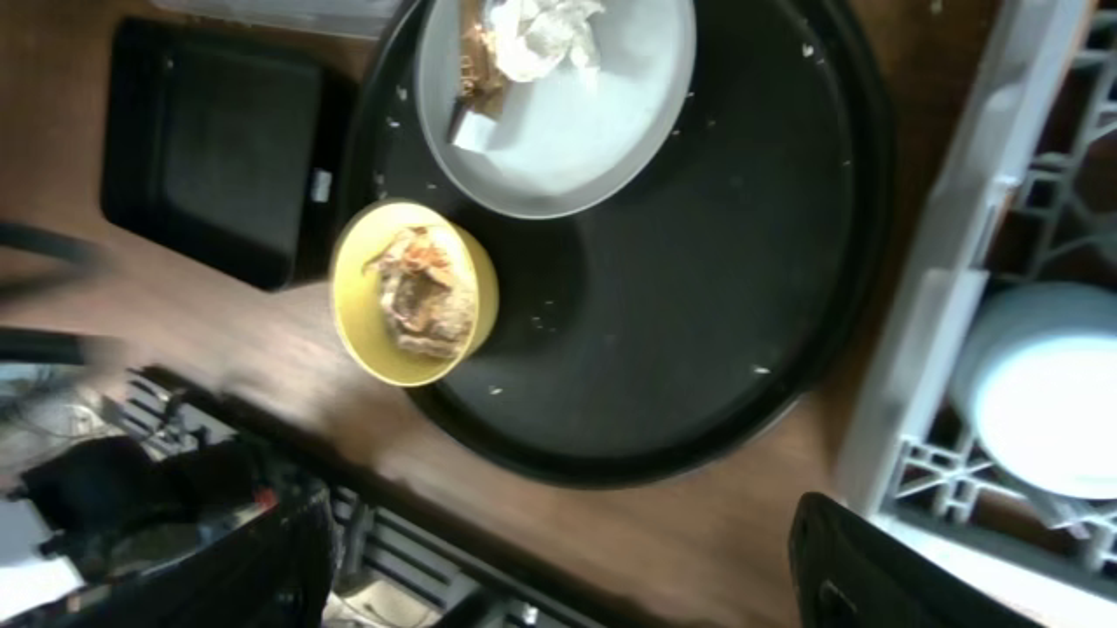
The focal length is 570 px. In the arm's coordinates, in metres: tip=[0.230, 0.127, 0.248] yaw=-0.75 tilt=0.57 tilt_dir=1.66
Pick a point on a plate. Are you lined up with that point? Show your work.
Plate: pixel (580, 136)
Spot straight below the gripper: (750, 349)
Offset right in the image ≈ -0.105 m
Offset up in the image ≈ 0.130 m
Image right, in the arm's axes = (cos(yaw), sin(yaw)) = (cos(-0.75), sin(-0.75)) = (0.732, -0.682)
Image up, in the arm's axes = (-sin(yaw), cos(yaw)) = (0.682, 0.732)
Move = offset right × image right + offset up × image up = -0.105 × (0.732, -0.682) + 0.130 × (0.682, 0.732) = (0.012, 0.167) m
Target = tip + move = (0.230, 0.127) + (0.012, 0.167) = (0.242, 0.294) m
Length of the move = √(0.012² + 0.167²) = 0.167 m
Lined up (within 0.02 m)? 0.167 ≥ 0.02, so no
